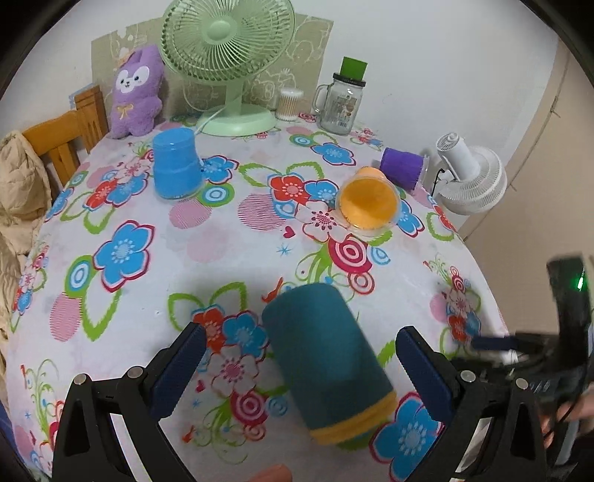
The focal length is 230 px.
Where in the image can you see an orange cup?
(369,202)

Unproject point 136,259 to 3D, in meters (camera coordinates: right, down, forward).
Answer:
(-0.173, 0.000, 0.199)

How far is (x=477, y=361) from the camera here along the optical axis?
0.132 metres

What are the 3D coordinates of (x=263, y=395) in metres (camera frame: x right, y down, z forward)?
(-0.028, 0.107, 0.154)

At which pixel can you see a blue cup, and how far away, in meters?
[176,169], 0.223 meters

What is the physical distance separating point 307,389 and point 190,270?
155 mm

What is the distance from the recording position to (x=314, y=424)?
11.3 centimetres

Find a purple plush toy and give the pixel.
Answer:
(137,93)

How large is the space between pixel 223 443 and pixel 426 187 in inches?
39.00

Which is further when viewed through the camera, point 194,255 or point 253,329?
point 194,255

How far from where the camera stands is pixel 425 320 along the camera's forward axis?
21.8 cm

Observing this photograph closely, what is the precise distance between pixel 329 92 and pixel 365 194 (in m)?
0.305

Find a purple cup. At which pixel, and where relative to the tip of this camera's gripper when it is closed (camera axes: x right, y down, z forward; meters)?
(403, 165), offset (0.174, -0.192, 0.202)

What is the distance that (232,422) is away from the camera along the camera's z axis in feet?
0.447

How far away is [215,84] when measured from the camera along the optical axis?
11.29 inches

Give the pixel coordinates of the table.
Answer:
[230, 245]

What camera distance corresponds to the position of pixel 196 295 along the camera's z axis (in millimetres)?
193

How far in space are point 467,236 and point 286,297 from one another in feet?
4.496

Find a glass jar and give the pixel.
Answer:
(340,106)

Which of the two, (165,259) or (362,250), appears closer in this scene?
(165,259)

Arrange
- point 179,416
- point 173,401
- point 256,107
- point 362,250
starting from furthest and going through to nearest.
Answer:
point 256,107, point 362,250, point 179,416, point 173,401

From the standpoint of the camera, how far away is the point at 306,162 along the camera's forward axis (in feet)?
1.164

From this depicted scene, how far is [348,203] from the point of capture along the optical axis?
0.272 metres
